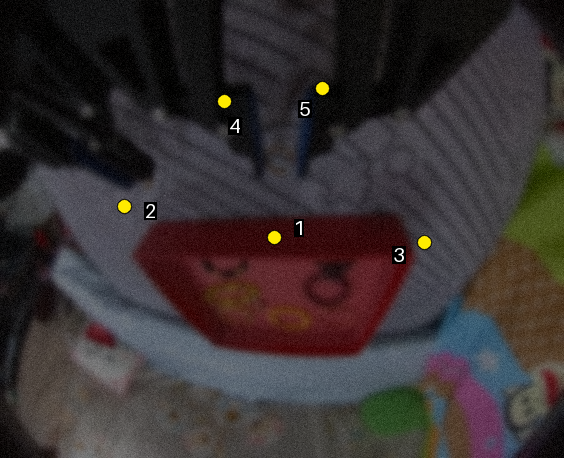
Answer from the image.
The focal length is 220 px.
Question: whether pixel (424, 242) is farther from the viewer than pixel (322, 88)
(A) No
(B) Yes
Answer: B

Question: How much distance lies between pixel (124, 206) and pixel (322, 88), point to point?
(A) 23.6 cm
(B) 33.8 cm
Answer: A

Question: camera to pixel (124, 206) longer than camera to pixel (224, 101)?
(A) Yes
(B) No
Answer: A

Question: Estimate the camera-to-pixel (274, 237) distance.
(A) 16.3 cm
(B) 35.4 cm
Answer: A

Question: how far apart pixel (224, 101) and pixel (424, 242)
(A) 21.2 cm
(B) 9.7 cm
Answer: A

